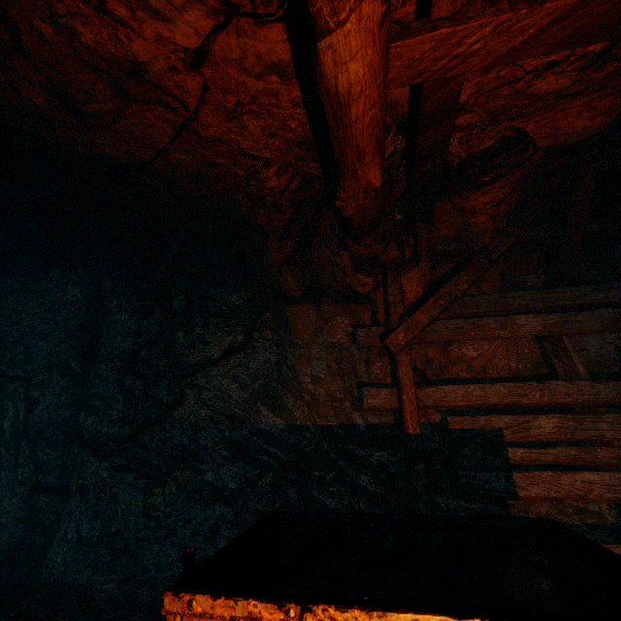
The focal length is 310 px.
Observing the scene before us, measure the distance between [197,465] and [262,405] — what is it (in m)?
1.16

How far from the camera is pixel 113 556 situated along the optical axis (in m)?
3.57

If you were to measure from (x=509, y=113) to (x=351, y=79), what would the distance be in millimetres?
1773

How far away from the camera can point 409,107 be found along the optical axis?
2.67 m

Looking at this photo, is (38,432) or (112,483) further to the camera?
(38,432)

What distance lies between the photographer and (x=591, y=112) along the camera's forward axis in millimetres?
2570

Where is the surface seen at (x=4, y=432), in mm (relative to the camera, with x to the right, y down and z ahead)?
(-4575, 1820, 4641)

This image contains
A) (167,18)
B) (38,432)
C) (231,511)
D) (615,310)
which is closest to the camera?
(167,18)

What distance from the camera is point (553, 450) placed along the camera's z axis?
2885mm

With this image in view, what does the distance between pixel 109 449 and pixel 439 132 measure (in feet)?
17.2

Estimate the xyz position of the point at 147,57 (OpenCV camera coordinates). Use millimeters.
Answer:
(-1200, -1855, 2279)

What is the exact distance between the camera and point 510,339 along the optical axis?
3578mm

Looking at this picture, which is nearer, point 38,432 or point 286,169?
point 286,169

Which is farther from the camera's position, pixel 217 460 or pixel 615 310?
pixel 217 460

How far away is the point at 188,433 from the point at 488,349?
13.0 ft

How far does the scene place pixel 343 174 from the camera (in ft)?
7.62

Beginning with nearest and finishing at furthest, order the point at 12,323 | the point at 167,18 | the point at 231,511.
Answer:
1. the point at 167,18
2. the point at 231,511
3. the point at 12,323

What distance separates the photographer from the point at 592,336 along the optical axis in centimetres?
353

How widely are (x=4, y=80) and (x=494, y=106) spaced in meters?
3.92

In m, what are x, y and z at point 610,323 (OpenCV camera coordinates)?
(3.02, 0.13, 3.12)

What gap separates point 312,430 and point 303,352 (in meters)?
0.97

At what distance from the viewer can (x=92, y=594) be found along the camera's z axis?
3354 mm

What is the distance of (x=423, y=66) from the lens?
6.30 ft
